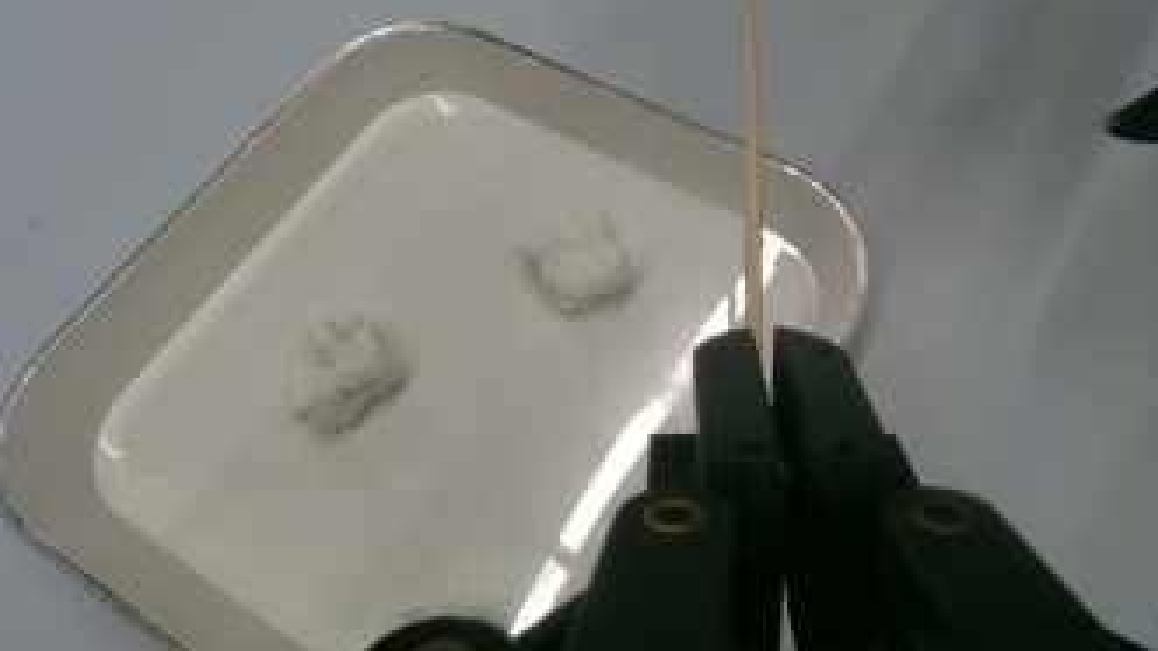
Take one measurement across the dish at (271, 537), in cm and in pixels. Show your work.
Actual size ≈ 15.1 cm
Edges: (176, 648), (598, 85)
Size in pixels = √((598 − 176)² + (648 − 85)²) = 704 px
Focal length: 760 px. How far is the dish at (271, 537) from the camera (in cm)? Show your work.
Depth = focal length × actual size ÷ size in pixels = 760 × 15.1 ÷ 704 = 16.3 cm
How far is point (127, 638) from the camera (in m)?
0.157
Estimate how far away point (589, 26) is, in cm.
22.4
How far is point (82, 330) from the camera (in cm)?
16.6
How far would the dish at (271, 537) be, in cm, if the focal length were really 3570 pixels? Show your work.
Depth = focal length × actual size ÷ size in pixels = 3570 × 15.1 ÷ 704 = 76.6 cm
